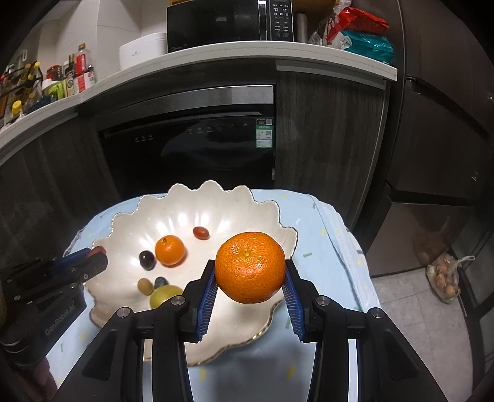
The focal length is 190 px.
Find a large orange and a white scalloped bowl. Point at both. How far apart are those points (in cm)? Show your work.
Large orange: pixel (250, 267), depth ≈ 9.4 cm
White scalloped bowl: pixel (129, 228), depth ≈ 26.9 cm
Difference across the image ≈ 19.9 cm
Depth difference = 26.9 − 9.4 = 17.5 cm
Distance = √(difference across the image² + depth difference²) = √(19.9² + 17.5²) = 26.5 cm
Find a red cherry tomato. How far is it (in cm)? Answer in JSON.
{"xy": [201, 232], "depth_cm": 29.3}
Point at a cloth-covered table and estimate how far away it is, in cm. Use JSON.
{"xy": [327, 256], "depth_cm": 26.5}
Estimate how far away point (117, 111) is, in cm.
41.2
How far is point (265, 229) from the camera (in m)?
0.26
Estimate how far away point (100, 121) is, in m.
0.43
